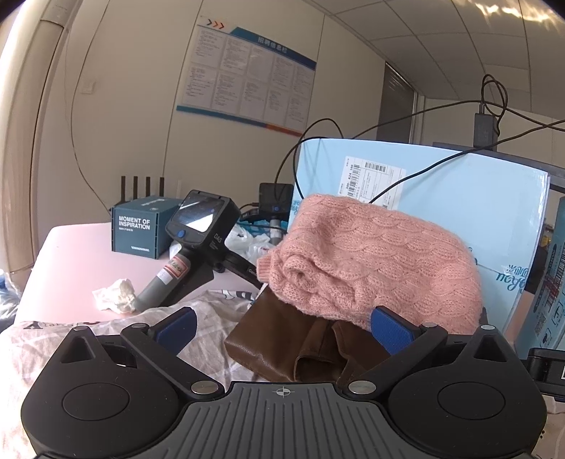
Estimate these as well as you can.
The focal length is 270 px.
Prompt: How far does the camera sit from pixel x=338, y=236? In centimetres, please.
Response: Approx. 26.0 cm

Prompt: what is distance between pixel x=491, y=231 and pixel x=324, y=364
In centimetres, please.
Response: Approx. 25.8 cm

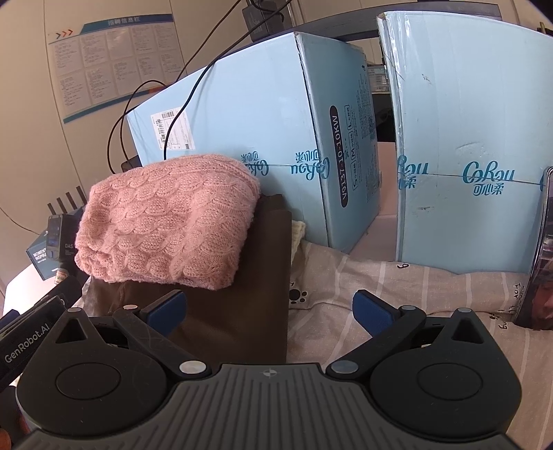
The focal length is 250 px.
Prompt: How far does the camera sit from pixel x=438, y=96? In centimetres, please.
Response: Approx. 14.6 cm

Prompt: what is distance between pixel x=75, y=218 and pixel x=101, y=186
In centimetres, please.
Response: Approx. 13.3 cm

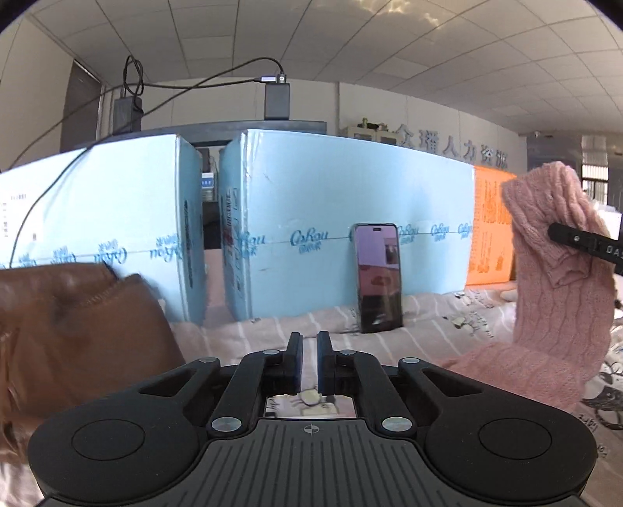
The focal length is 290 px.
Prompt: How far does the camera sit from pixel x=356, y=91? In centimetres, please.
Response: Approx. 371.0 cm

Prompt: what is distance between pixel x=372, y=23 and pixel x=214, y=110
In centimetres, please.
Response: Approx. 231.7 cm

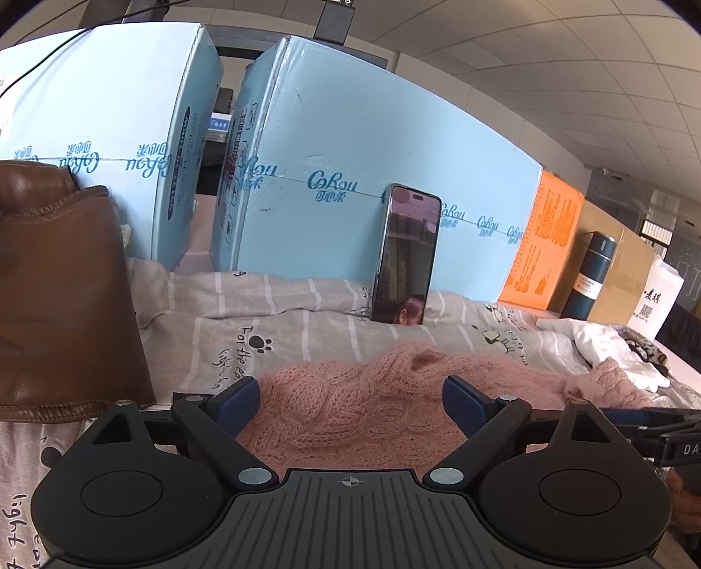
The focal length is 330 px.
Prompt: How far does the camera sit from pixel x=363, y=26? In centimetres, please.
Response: Approx. 268.2 cm

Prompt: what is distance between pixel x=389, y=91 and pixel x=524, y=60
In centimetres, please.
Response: Approx. 347.2 cm

